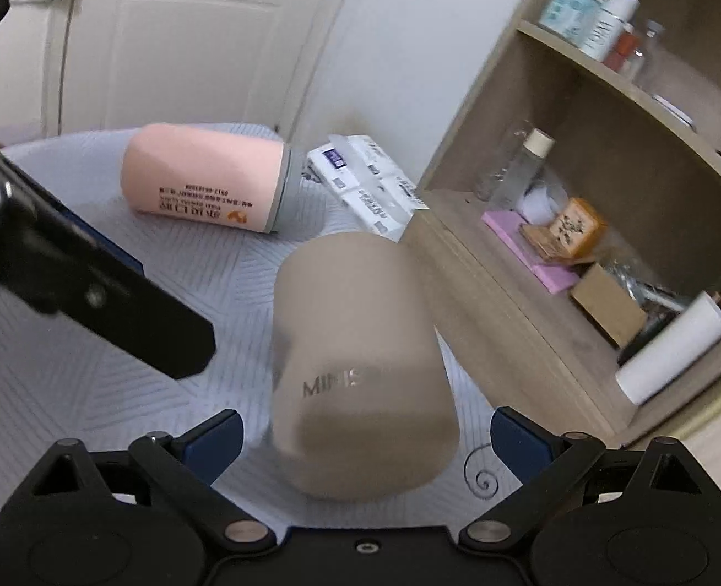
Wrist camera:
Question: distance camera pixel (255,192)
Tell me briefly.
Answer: Approximately 9.2in.

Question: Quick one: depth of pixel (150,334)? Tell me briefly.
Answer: About 3.6in from the camera.

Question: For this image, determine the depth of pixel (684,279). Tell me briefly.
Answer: About 20.9in.

